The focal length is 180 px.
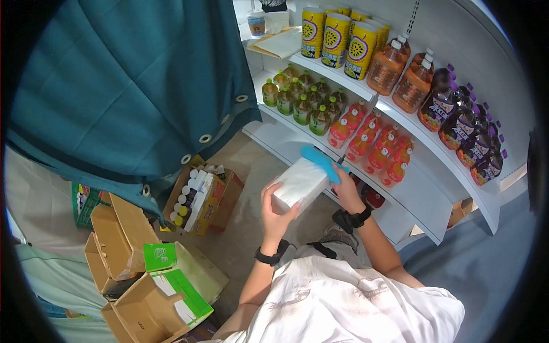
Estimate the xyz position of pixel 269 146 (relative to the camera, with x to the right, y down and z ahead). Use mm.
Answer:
(-27, -226, 1572)

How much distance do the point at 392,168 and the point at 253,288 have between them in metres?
0.80

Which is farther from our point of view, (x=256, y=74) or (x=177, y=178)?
(x=256, y=74)

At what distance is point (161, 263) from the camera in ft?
1.69

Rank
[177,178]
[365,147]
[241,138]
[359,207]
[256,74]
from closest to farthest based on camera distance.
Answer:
[359,207] < [365,147] < [177,178] < [256,74] < [241,138]

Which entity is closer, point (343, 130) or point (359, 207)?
point (359, 207)

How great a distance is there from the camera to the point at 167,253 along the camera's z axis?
0.58m

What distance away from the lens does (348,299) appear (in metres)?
0.21

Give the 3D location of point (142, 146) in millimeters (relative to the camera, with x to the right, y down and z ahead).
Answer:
(-605, -117, 649)

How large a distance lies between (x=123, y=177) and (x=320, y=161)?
0.92 metres

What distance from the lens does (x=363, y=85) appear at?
0.51 meters

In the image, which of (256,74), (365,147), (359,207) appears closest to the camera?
(359,207)

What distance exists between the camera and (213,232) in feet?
4.51

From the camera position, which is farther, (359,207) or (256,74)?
(256,74)

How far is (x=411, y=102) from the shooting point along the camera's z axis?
0.40 m

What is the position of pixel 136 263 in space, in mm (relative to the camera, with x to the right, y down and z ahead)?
(-518, 351, 451)

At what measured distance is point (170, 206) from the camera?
102.7cm

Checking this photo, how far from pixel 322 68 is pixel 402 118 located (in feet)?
1.11

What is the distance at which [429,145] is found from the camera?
41.2 cm

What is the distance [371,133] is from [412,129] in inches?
13.70

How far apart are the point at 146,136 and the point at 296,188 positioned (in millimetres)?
707

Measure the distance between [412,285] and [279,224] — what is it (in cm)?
32.9

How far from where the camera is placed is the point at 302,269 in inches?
14.72
